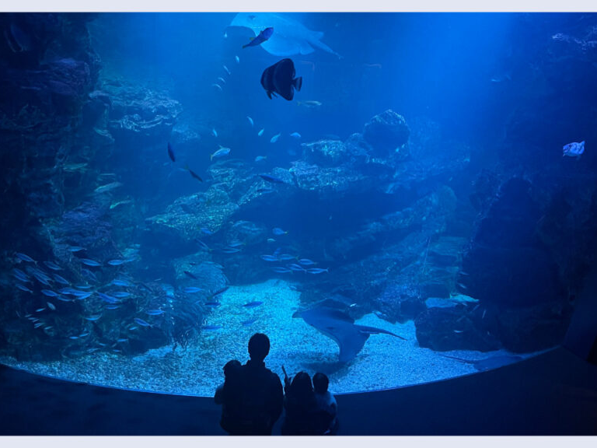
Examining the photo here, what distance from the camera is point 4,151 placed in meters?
5.02

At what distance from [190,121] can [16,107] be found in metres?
9.62

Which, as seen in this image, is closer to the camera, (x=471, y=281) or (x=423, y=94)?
(x=471, y=281)

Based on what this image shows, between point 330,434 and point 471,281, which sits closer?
point 330,434

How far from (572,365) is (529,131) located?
4.67 metres

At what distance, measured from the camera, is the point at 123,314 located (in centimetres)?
619

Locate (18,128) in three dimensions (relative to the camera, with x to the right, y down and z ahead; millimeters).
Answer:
(-4301, -1463, 5171)

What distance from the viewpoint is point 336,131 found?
637 inches

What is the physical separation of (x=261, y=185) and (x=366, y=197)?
324cm

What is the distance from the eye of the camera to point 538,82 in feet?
22.8

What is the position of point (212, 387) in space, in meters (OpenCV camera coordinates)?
(-1.14, 2.15, 4.64)

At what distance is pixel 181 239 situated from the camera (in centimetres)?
1051

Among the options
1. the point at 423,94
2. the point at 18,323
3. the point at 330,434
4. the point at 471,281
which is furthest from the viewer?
the point at 423,94

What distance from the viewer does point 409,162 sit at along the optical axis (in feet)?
41.8

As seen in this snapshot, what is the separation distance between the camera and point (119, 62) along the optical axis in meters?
15.0

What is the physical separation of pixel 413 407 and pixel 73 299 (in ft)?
16.5

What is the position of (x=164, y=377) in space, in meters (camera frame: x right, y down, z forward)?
(-1.94, 2.22, 5.04)

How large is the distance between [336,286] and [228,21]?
48.0ft

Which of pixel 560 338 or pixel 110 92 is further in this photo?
pixel 110 92

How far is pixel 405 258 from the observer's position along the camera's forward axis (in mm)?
10864

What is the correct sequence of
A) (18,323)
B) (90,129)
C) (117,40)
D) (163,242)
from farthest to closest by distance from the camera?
(117,40) → (163,242) → (90,129) → (18,323)

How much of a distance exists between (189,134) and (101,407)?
39.2ft

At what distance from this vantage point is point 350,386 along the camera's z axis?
4852 mm
